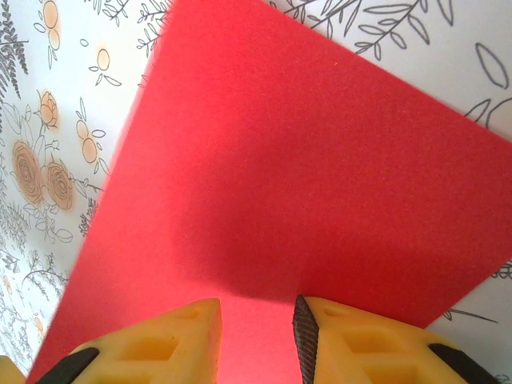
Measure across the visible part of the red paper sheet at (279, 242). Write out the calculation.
True size ≈ 11.3 cm
Edge pixels: (111, 177), (446, 307)
Apparent size = sqrt((446 - 111)^2 + (307 - 177)^2) = 359 px
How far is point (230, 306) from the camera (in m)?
0.105
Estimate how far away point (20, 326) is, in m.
0.275
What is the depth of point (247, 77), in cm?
7.8
